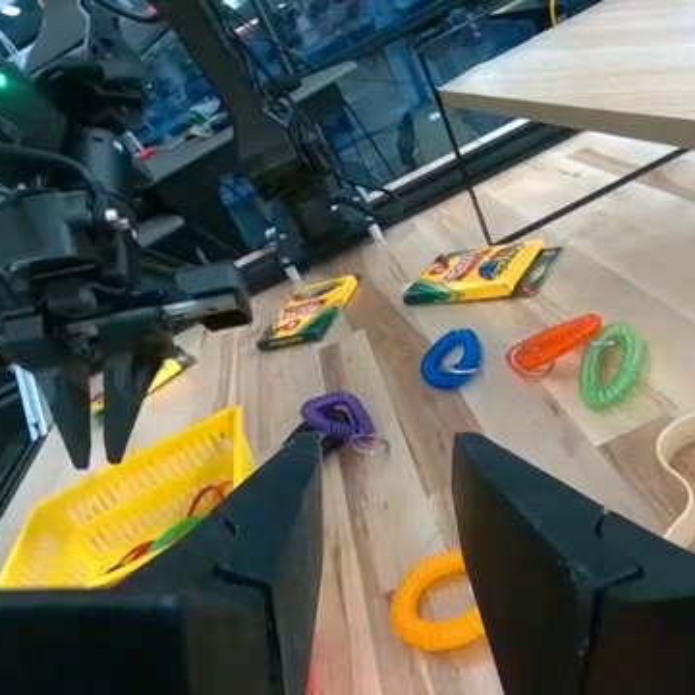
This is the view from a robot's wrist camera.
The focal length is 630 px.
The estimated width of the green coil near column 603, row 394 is 32 mm.
